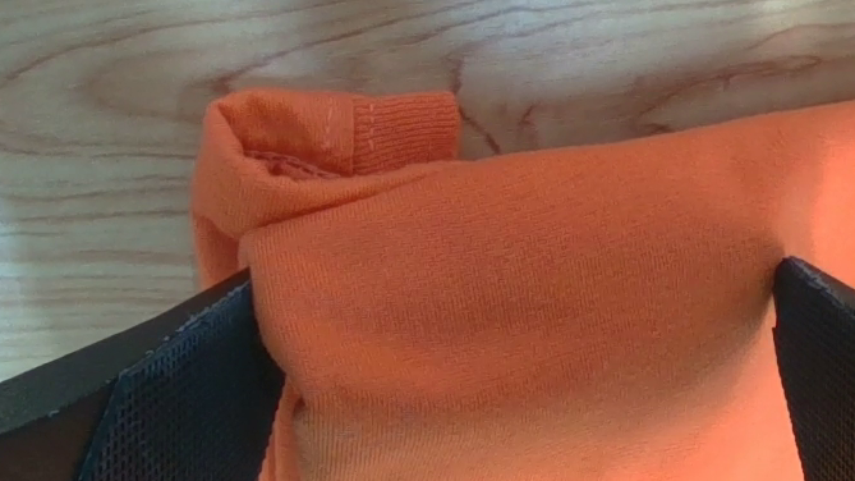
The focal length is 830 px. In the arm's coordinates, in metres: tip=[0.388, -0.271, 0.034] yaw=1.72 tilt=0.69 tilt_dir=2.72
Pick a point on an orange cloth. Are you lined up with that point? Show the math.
Orange cloth: at (533, 472)
Going straight down, the gripper lands at: (532, 277)
Offset right in the image ≈ -0.010 m
Offset up in the image ≈ -0.024 m
Image right, in the arm's axes = (cos(yaw), sin(yaw)) = (cos(1.72), sin(1.72)) = (-0.149, 0.989)
Image up, in the arm's axes = (-sin(yaw), cos(yaw)) = (-0.989, -0.149)
Move = offset right × image right + offset up × image up = -0.010 × (-0.149, 0.989) + (-0.024) × (-0.989, -0.149) = (0.025, -0.006) m
New position = tip + move = (0.388, -0.271) + (0.025, -0.006) = (0.413, -0.277) m
Length of the move = √(0.025² + (-0.006)²) = 0.026 m
Lined up (within 0.02 m)? 0.026 ≥ 0.02, so no
